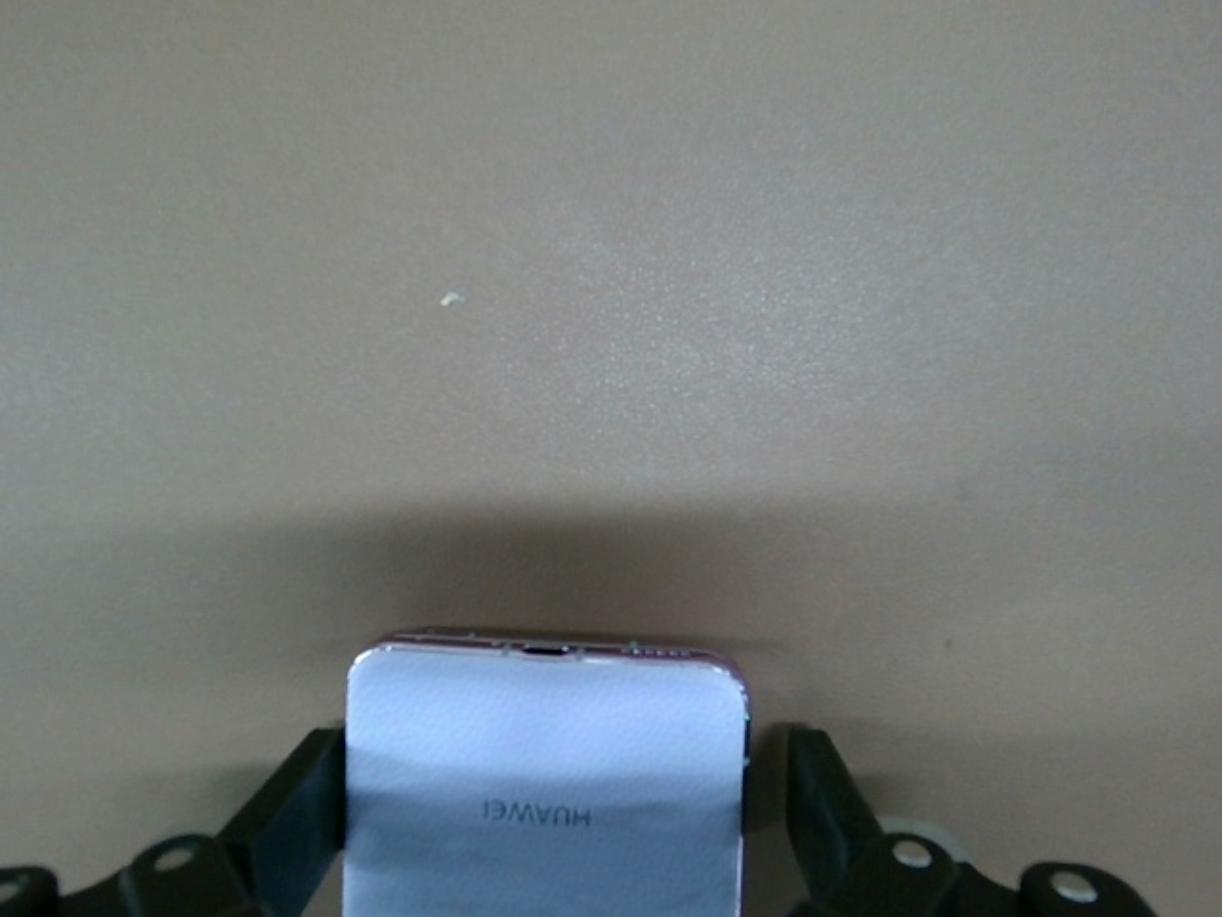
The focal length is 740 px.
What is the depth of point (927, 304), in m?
0.15
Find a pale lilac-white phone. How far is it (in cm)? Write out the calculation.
Location: (537, 778)
Edges: (347, 773), (741, 778)
Size in the image = sqrt((741 - 347)**2 + (778 - 773)**2) = 394 px
Physical size ~ 7.1 cm
Distance from the camera = focal length * physical size / size in the image = 740 * 7.1 / 394 = 13.3 cm
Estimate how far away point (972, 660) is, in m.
0.15
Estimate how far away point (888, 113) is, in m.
0.14
